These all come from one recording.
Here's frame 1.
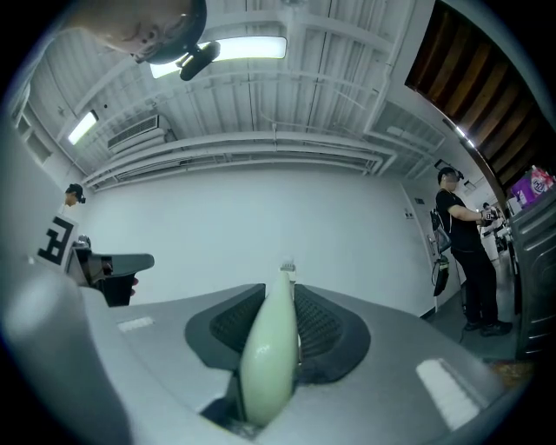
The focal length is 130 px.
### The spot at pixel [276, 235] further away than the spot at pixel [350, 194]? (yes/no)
No

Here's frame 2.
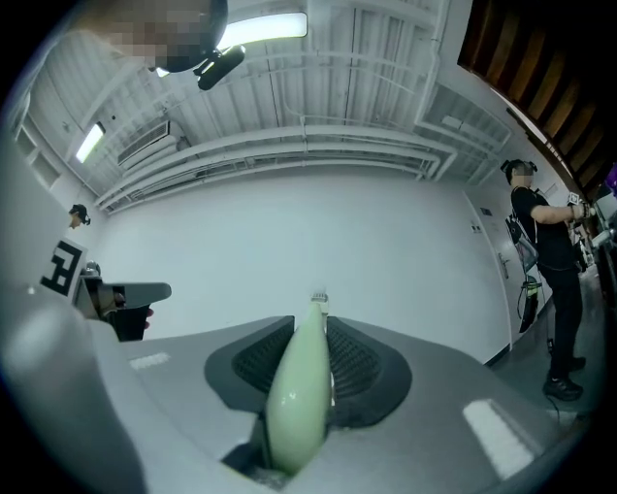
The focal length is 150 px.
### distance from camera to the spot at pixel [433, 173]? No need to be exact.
4ft

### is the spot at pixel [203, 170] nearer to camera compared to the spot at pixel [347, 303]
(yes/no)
No

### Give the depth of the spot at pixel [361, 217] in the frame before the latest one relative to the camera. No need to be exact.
5ft

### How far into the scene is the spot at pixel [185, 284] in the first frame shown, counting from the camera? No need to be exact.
3ft

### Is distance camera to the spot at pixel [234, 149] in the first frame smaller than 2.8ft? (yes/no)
No

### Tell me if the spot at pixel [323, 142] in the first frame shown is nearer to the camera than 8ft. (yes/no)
Yes

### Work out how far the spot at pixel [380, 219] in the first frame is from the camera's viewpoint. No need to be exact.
5ft

